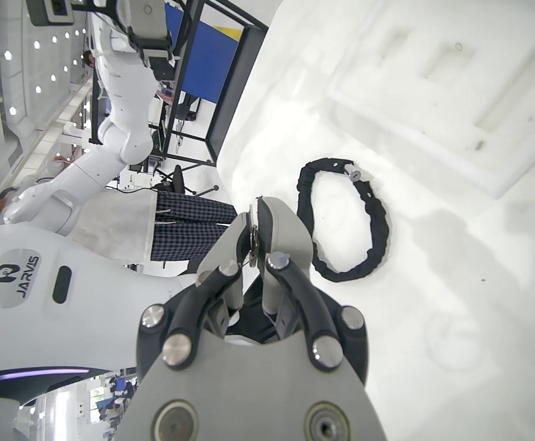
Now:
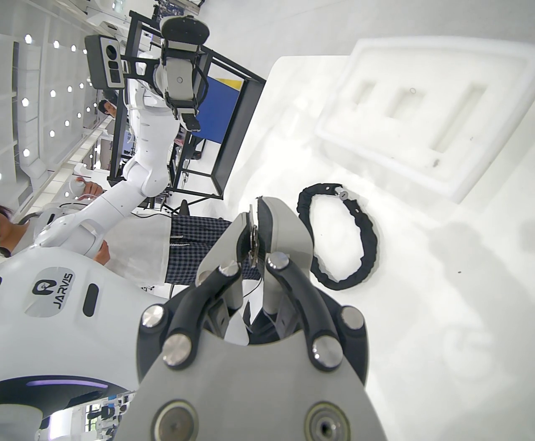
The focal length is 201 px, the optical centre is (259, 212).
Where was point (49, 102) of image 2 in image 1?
[34, 54]
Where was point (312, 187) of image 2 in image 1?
[316, 162]
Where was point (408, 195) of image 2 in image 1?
[435, 181]
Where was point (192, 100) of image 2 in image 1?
[165, 39]
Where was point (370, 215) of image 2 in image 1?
[383, 201]
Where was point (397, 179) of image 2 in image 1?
[423, 161]
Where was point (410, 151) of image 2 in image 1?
[447, 126]
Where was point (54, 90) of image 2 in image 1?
[38, 41]
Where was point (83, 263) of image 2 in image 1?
[53, 243]
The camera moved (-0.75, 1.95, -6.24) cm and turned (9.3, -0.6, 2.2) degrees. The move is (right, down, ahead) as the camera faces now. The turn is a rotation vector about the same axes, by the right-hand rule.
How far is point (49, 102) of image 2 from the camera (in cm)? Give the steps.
Match in image 1: (34, 54)
Lens distortion: too large to triangulate
Estimated depth ~ 419.9 cm
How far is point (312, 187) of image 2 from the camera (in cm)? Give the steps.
Match in image 1: (316, 162)
Lens distortion: small
With the camera's turn undone = (316, 162) rotated by (-9.3, 0.6, -2.2) degrees = (315, 193)
Parallax in y = 193 - 187 = 6 px, too small to triangulate
Estimated depth ~ 47.0 cm
